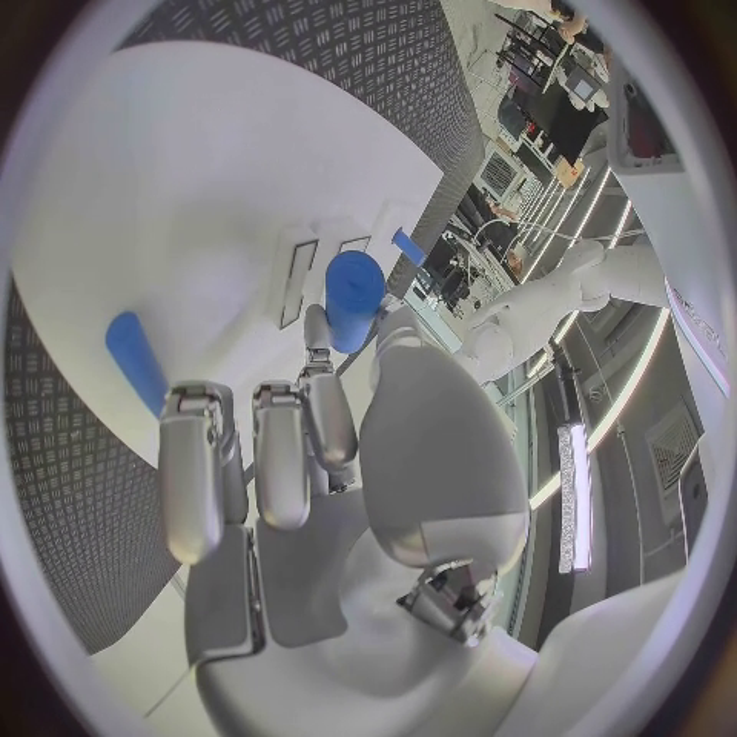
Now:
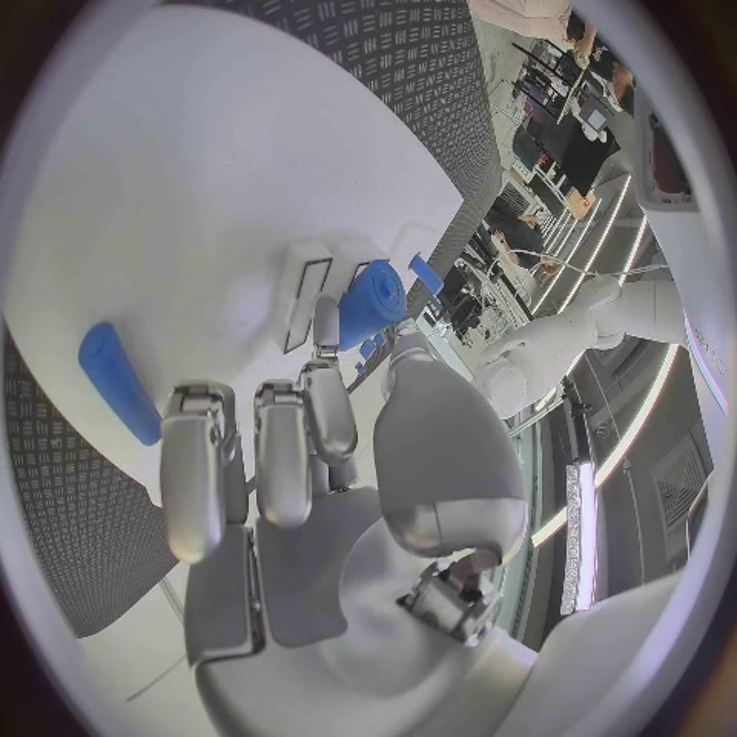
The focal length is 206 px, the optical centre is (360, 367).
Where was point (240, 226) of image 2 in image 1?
[237, 219]
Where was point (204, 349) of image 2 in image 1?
[209, 330]
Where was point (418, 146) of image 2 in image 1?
[393, 131]
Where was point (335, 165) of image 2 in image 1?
[316, 157]
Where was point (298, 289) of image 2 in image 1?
[290, 269]
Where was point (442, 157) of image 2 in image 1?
[418, 136]
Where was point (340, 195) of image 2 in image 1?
[322, 183]
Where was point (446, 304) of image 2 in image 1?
[435, 277]
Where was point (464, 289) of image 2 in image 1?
[453, 261]
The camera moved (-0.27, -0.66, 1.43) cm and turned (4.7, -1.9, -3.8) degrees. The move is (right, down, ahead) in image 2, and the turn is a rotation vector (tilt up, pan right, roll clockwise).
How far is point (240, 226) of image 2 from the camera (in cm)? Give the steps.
Match in image 1: (237, 219)
Lens distortion: too large to triangulate
Depth by eye ≈ 6.0 cm
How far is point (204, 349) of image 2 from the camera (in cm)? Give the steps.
Match in image 1: (209, 330)
Lens distortion: too large to triangulate
Depth by eye ≈ 8.0 cm
